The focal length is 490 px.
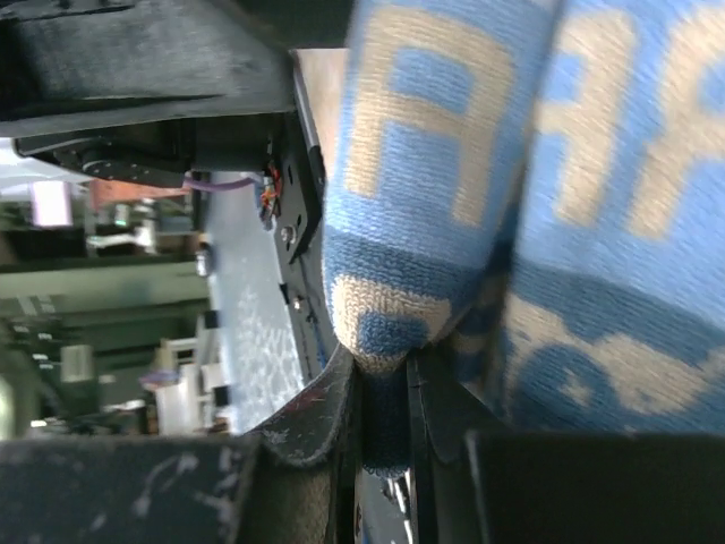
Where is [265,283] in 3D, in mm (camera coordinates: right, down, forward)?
(-88, 11, 464)

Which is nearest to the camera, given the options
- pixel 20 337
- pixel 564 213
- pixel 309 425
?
pixel 309 425

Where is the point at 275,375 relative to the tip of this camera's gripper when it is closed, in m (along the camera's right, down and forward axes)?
(-0.086, 0.071, 0.298)

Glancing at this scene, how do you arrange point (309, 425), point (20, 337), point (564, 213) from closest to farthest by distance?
point (309, 425)
point (564, 213)
point (20, 337)

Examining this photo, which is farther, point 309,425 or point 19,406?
point 19,406

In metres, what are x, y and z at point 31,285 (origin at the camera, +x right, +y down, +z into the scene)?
(-2.536, 0.100, 3.978)

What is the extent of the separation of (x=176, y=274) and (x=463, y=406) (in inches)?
172.47

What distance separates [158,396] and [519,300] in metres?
1.018

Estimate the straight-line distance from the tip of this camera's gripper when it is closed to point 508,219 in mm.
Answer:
54

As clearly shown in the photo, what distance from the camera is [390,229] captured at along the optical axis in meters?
0.111

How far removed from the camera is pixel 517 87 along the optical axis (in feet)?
0.344

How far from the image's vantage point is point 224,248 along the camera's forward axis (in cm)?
66.7

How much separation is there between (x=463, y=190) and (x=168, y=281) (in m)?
4.376

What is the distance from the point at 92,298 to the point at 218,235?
152.57 inches

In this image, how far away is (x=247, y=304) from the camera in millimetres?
553

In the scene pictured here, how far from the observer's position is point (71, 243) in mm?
4088

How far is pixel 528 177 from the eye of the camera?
0.363 ft

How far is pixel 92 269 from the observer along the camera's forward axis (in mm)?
4024

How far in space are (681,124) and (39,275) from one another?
4.638 m

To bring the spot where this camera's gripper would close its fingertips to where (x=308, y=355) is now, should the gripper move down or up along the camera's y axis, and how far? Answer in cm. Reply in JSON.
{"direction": "down", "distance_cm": 3.7}

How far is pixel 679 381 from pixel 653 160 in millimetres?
41

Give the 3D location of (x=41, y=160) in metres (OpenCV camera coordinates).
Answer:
(-0.189, -0.066, 0.306)

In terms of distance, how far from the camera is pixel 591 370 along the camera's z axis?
9.7 centimetres

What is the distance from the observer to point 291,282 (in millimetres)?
372

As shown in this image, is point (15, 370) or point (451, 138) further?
point (15, 370)

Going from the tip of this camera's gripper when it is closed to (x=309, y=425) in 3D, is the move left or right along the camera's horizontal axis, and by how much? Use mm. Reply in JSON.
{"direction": "left", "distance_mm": 18}

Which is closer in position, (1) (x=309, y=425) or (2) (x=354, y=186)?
(1) (x=309, y=425)
